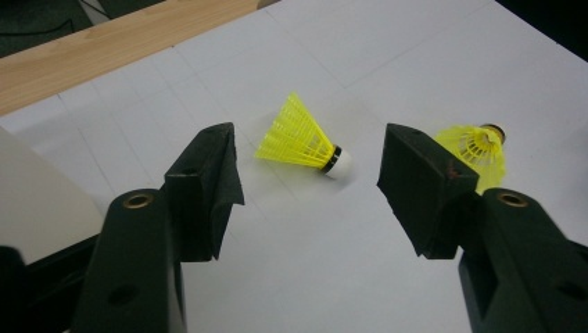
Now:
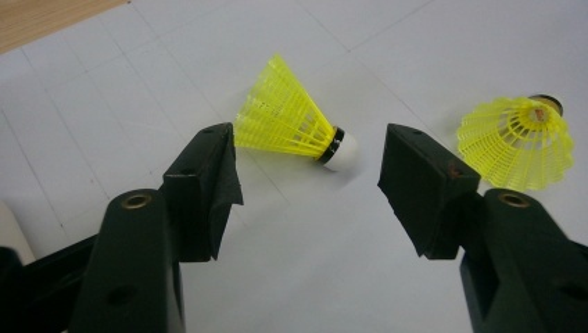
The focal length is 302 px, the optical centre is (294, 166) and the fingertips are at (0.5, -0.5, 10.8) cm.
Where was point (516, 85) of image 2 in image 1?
[474, 116]
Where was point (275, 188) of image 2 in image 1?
[287, 191]
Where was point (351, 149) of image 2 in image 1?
[347, 161]
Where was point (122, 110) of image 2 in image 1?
[169, 130]
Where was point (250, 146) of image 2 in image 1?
[271, 158]
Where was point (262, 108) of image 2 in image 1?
[283, 130]
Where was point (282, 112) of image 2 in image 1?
[297, 133]
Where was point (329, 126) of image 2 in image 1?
[330, 144]
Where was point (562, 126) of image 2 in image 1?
[502, 147]
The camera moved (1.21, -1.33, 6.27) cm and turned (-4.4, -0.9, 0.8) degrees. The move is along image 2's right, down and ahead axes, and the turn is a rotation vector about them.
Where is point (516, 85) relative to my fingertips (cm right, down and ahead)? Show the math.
Match in image 1: (474, 116)
Lens distortion: small
Without the rotation = (474, 116) rotated by (4.4, 0.9, -0.8) degrees = (483, 89)
Disparity in x = 483 - 516 = -33 px
Pixels from centre = 483 - 294 = 189 px
Depth = (focal length × move right - pixels from centre × move ahead) / disparity = (302 × 1.21 - 189 × 6.27) / (-33) = (365.42 - 1185.03) / (-33) = -819.61 / (-33) = 24.8 cm
Right of the camera ≈ 18.5 cm
Down from the camera ≈ -6.7 cm
Offset = (right, down, depth) - fingertips = (18.5, -6.7, 24.8) - (0.5, -0.5, 10.8) = (18.0, -6.2, 14.0) cm
Between the fingers? no
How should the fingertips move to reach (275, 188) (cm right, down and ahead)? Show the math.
Match in image 1: (287, 191)
Lens distortion: small
Without the rotation = (287, 191) rotated by (4.4, 0.9, -0.8) degrees = (292, 168)
Disparity in y = 168 - 188 = -20 px
Pixels from centre = 168 - 166 = 2 px
Depth = (focal length × move down - pixels from centre × move ahead) / disparity = (302 × (-1.33) - 2 × 6.27) / (-20) = (-401.66 - 12.54) / (-20) = -414.2 / (-20) = 20.7 cm
Right of the camera = (x - centre x) × depth / focal length = (275 - 294) × 20.7 / 302 = -1.3 cm
Down from the camera = (y - centre y) × depth / focal length = (188 - 166) × 20.7 / 302 = 1.5 cm
Offset = (right, down, depth) - fingertips = (-1.3, 1.5, 20.7) - (0.5, -0.5, 10.8) = (-1.8, 2.0, 9.9) cm
Between the fingers? no
